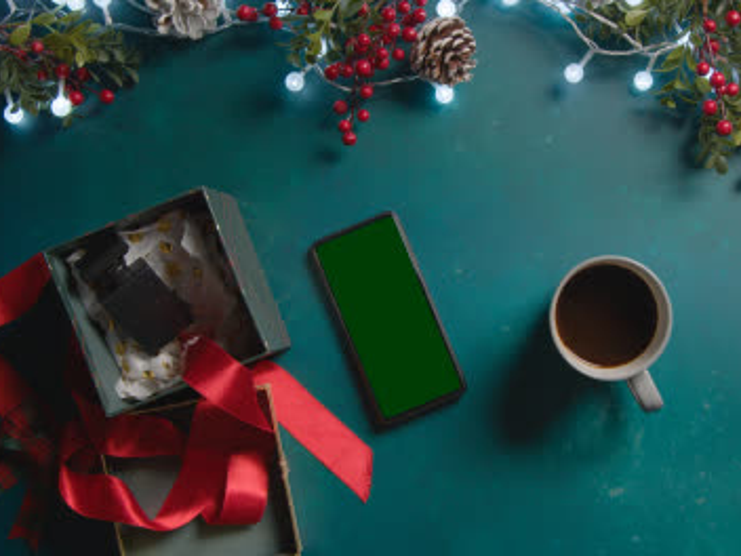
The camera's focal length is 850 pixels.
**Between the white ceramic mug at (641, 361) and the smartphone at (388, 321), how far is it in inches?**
7.8

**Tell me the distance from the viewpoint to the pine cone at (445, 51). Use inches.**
24.9

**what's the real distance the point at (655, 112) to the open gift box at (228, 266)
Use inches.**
14.0

